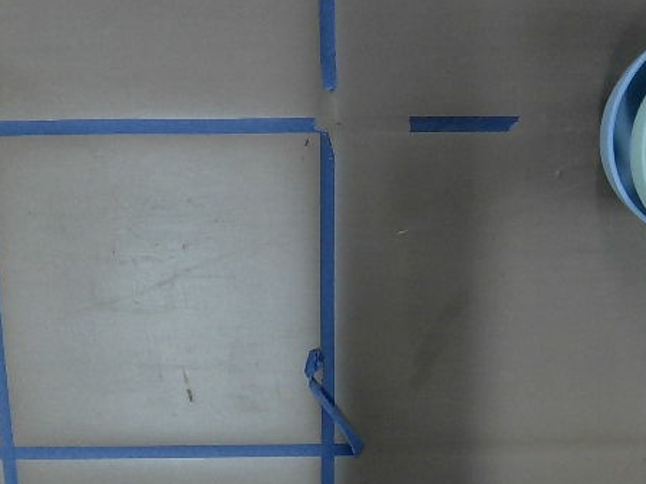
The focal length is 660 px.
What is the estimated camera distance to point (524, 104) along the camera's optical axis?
45.3cm

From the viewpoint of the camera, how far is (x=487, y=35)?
446 millimetres

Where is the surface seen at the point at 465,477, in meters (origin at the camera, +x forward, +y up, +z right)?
(0.498, -0.179, 0.108)

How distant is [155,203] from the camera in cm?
46.1

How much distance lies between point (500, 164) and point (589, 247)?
88 millimetres

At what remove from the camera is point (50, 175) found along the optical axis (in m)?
0.458

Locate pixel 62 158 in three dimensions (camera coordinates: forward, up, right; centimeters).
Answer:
(45.6, 5.7, -17.8)

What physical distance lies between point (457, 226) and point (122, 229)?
0.767 feet

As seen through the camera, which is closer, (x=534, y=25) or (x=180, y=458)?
(x=534, y=25)

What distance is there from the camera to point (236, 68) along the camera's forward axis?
0.447m

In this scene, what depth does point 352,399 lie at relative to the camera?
1.599 feet

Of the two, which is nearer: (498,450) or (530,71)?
(530,71)

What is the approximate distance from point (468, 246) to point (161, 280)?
8.61 inches

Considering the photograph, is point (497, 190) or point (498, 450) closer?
point (497, 190)

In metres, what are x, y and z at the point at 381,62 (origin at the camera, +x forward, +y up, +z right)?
(0.448, 0.120, 0.039)

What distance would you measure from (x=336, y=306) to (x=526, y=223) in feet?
0.478

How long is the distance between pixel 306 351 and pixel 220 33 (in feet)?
0.746

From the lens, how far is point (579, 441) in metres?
0.494

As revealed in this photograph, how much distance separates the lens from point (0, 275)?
1.539 ft

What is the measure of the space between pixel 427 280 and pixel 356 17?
185 mm

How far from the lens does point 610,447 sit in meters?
0.495
